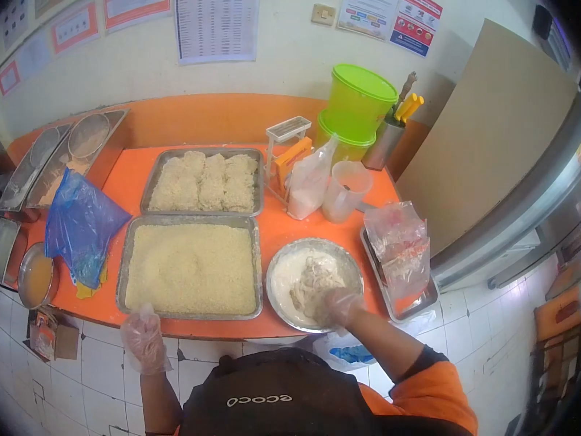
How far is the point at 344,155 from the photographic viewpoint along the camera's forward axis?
70.0 cm

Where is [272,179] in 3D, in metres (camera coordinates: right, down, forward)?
(-0.054, -0.119, 0.679)

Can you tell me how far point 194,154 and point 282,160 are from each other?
0.364m

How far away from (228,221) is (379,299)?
0.488 meters

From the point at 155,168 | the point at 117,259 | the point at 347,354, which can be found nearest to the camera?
the point at 117,259

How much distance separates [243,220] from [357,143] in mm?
421

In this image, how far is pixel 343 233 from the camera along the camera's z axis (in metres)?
0.666

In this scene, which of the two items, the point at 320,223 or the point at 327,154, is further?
the point at 320,223

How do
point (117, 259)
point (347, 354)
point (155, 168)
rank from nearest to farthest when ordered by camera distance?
point (117, 259), point (155, 168), point (347, 354)

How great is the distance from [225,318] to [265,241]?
9.66 inches

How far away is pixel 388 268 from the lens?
20.91 inches

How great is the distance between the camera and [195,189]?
633mm

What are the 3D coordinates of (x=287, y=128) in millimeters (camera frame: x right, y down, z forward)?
(-6, -248, 582)

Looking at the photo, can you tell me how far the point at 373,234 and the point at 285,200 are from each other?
0.948 ft

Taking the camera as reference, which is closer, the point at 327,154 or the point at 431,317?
the point at 327,154

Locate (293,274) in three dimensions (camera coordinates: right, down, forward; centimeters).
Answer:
(0.8, 14.2, 54.9)

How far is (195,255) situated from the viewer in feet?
1.691

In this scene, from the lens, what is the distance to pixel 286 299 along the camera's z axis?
1.631 ft

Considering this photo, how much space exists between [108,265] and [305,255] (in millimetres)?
577

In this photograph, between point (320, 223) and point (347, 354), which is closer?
point (320, 223)

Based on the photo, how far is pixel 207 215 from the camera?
1.909ft

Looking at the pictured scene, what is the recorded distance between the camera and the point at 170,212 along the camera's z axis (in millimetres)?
569

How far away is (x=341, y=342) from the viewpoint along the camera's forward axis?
0.666 metres
